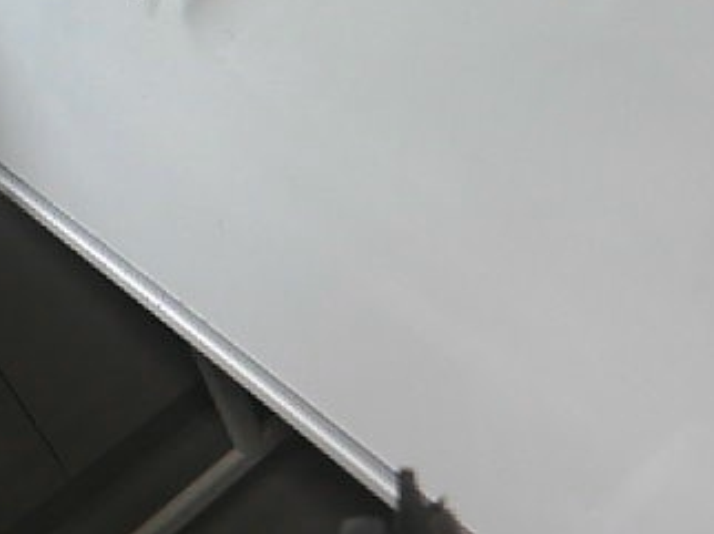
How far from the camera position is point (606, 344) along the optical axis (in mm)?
421

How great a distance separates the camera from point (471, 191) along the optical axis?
45.9 cm

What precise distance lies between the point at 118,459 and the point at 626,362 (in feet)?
3.52

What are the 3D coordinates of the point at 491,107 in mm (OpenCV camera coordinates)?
(55, -65, 446)

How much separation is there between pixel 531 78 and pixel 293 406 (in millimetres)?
219

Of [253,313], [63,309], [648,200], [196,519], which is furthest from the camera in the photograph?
[196,519]

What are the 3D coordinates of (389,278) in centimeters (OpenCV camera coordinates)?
(1.5, 0.5, 50.1)

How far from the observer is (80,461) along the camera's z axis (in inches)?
51.23

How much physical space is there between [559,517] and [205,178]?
26.2cm

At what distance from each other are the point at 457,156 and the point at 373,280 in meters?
0.08

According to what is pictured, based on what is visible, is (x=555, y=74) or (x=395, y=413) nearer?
(x=555, y=74)

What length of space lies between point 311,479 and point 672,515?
3.310ft

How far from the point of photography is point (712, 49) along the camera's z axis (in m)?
0.37

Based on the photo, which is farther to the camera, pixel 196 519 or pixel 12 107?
pixel 196 519

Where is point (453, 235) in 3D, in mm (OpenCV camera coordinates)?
(42, -13, 470)

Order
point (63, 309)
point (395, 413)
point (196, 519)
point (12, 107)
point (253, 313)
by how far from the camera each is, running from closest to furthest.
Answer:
point (395, 413)
point (253, 313)
point (12, 107)
point (63, 309)
point (196, 519)

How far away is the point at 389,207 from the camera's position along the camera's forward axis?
494 mm

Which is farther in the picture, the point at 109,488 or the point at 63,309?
the point at 109,488

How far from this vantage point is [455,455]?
48.9 cm

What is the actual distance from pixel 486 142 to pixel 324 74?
0.10m

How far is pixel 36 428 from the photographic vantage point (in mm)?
1220

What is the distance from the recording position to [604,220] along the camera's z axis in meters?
0.41

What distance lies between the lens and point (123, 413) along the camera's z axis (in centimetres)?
130.8
